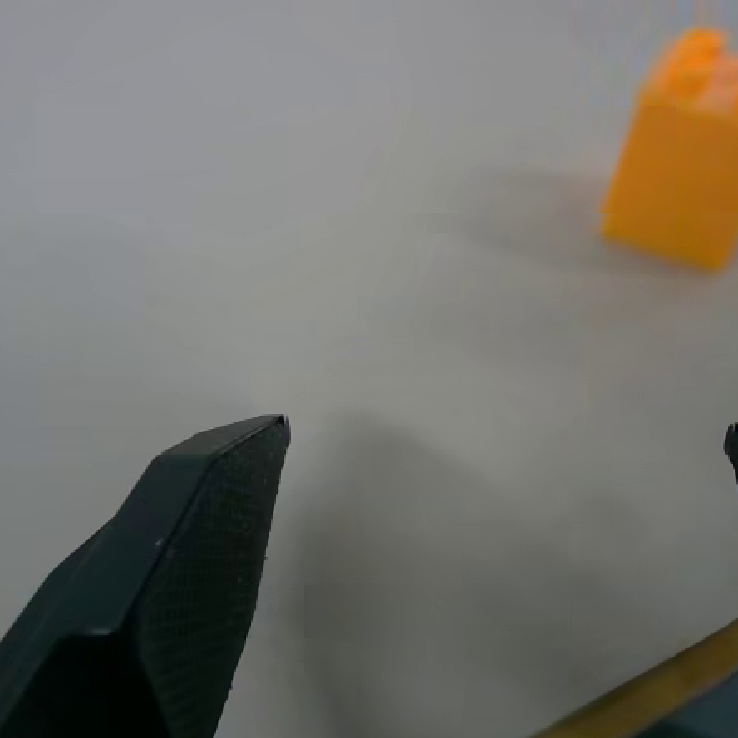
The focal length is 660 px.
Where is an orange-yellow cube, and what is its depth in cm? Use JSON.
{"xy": [700, 148], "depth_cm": 14.2}
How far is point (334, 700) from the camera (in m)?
0.09
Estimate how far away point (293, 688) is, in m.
0.09
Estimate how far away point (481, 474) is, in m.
0.12
